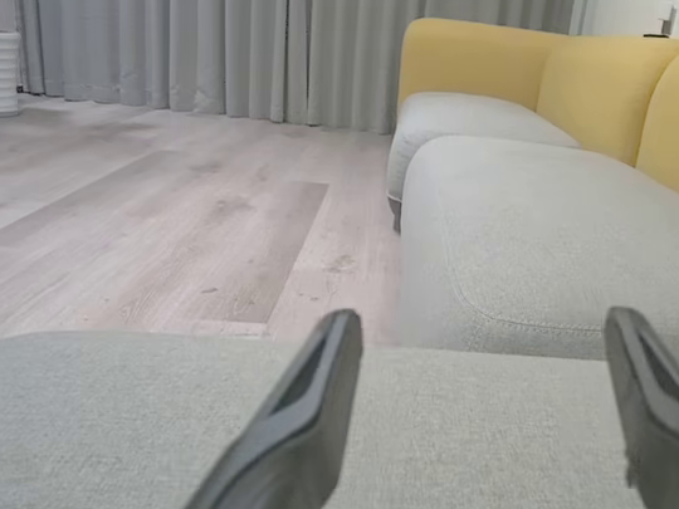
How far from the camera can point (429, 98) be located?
7.941ft

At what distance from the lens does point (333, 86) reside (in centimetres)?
365.0

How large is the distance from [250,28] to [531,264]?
3.247 metres

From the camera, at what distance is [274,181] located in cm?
239.3

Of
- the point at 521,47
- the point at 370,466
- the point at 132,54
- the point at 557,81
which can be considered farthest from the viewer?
the point at 132,54

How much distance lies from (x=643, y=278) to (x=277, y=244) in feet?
3.977

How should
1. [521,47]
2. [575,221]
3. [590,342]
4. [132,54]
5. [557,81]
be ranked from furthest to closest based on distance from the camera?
[132,54]
[521,47]
[557,81]
[575,221]
[590,342]

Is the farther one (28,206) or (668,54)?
(28,206)

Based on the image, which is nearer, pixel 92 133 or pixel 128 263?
pixel 128 263

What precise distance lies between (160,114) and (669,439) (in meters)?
3.702

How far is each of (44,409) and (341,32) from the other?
136.02 inches

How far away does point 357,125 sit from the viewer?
12.182 ft

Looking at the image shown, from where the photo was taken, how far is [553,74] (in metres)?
2.443

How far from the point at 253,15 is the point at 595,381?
3514 mm

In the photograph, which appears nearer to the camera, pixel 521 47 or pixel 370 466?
pixel 370 466

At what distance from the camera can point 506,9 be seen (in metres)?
3.447

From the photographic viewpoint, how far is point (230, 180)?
2374 mm

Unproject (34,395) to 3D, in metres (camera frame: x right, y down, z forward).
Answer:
(-0.167, 0.080, 0.382)

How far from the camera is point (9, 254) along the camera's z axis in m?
1.559

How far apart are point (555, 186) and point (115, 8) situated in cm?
322.7

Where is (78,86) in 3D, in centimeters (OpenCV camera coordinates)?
(-138.1, -91.1, 374.2)

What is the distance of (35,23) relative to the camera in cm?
365.1

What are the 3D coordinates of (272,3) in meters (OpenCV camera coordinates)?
(-0.344, -1.359, 3.537)
